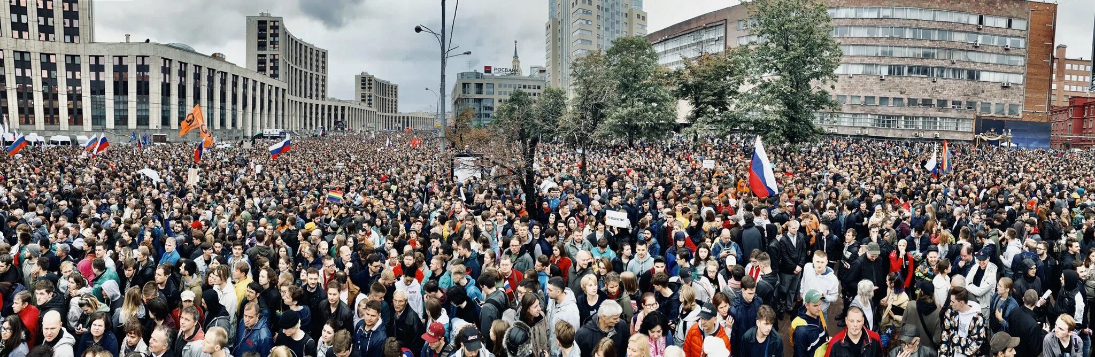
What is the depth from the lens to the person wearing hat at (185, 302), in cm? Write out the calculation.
Opposite edges: (172, 311), (205, 311)
Physical size across the view ≈ 31.9 cm
Size in pixels = 205 - 172 = 33 px
Focal length ≈ 630 px
Depth = focal length · physical size / size in pixels = 630 · 31.9 / 33 = 609.0 cm
